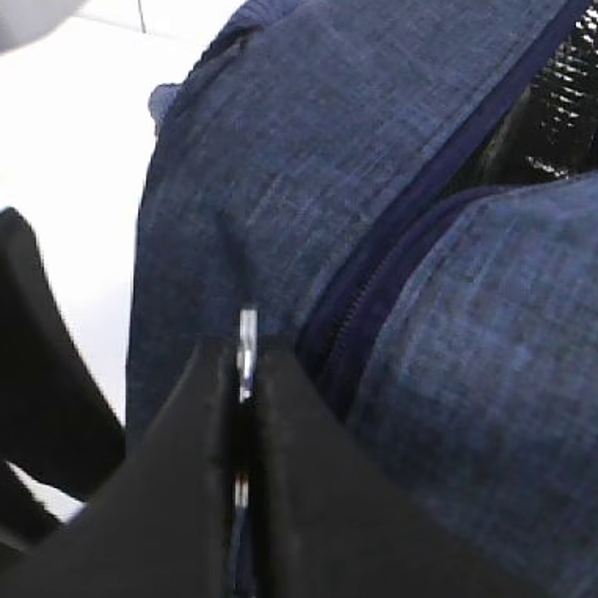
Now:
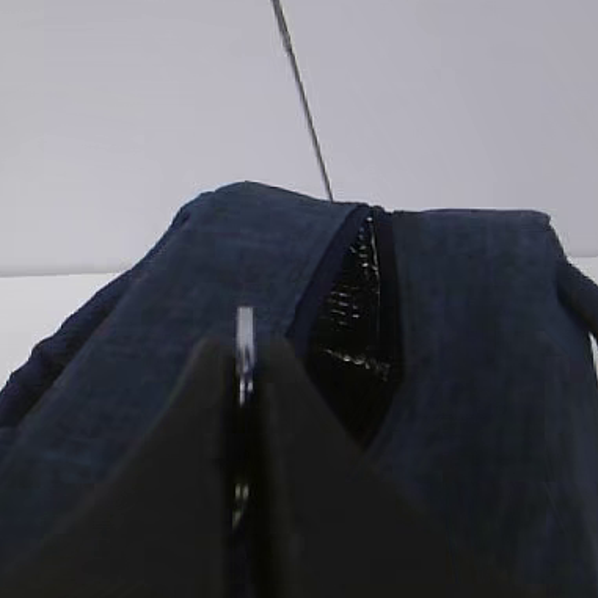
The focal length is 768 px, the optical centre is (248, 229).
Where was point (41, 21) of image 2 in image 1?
out of view
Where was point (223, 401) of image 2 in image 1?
on the gripper
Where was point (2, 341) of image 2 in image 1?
hidden
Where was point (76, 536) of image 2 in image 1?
on the gripper
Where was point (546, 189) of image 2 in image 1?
out of view
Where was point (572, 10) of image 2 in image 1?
out of view
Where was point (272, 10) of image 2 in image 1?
out of view
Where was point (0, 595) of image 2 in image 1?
on the gripper
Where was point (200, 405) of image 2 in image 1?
on the gripper
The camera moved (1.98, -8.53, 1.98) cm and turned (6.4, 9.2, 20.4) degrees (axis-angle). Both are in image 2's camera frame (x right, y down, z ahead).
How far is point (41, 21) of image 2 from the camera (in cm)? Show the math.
Same point in image 1: out of view, so can't triangulate
Estimated depth: about 51.2 cm
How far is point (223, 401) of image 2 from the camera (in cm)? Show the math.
Same point in image 1: it moves with the camera, so can't triangulate
Estimated depth: about 9.6 cm
